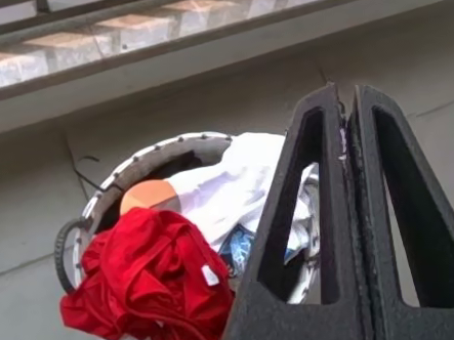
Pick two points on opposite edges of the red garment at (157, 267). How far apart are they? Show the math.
Actual size ≈ 18.4 cm
Edges: (135, 336), (176, 213)
Apparent size = √((176 − 135)² + (336 − 213)²) = 130 px
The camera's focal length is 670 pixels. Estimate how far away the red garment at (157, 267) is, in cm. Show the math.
Distance = focal length × actual size / apparent size = 670 × 18.4 / 130 = 94.8 cm
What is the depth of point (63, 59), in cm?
119.0
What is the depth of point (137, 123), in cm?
146.0
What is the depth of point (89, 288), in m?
0.95
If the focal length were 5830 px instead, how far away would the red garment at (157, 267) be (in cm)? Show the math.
Distance = focal length × actual size / apparent size = 5830 × 18.4 / 130 = 825.2 cm
